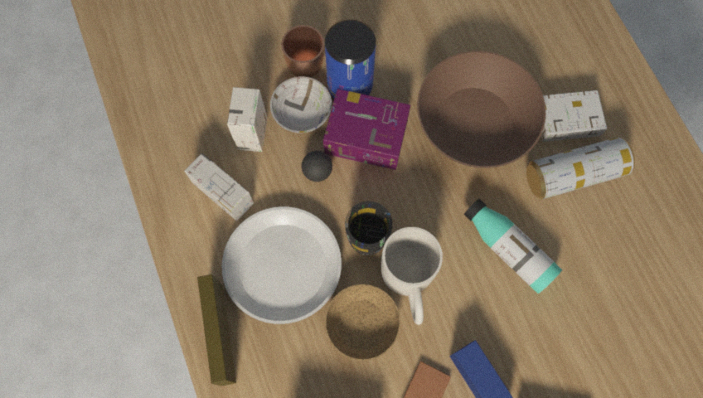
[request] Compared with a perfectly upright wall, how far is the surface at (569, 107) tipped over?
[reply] About 90°
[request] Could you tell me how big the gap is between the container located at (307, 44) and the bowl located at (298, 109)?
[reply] About 0.7 cm
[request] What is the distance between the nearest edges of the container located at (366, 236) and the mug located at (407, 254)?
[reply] About 0.3 cm
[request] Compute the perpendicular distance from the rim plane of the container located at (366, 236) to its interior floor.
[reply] About 5.8 cm
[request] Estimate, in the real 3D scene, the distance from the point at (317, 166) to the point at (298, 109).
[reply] About 11.3 cm
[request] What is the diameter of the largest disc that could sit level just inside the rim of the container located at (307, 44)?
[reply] About 5.5 cm
